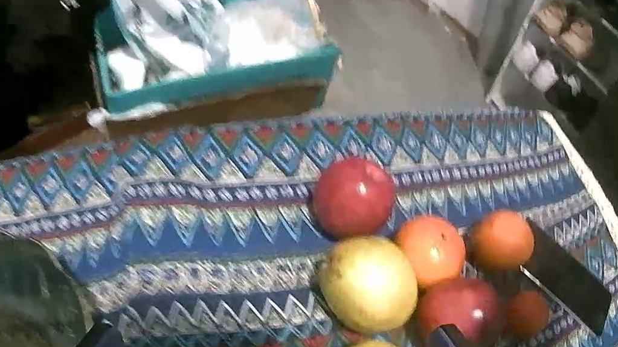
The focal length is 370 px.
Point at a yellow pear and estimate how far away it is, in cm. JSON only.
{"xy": [366, 283], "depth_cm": 24.3}
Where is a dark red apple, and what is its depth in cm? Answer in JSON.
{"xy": [460, 309], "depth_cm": 23.7}
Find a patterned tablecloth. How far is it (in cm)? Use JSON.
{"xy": [214, 234], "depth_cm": 30.1}
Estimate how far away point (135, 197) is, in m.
0.293
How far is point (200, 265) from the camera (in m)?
0.279
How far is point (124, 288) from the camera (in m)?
0.260
